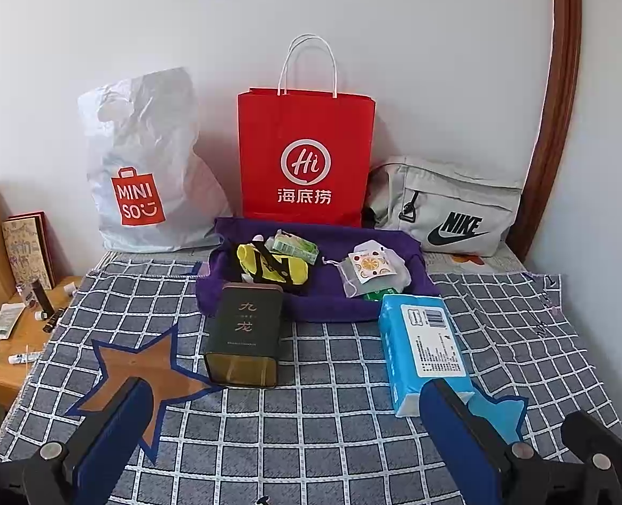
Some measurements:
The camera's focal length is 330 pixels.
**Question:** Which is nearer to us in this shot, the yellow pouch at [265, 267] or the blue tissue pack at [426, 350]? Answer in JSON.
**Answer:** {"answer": "blue tissue pack"}

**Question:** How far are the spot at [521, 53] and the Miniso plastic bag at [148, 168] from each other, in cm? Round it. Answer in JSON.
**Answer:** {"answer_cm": 83}

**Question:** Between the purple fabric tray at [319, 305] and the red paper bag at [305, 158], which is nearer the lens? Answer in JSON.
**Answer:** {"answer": "purple fabric tray"}

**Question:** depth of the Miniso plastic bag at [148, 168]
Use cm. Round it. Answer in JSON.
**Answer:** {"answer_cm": 44}

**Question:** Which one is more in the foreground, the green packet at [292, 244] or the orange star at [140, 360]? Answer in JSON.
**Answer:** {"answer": "orange star"}

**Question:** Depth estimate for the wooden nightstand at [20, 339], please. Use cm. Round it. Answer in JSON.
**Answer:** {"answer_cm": 53}

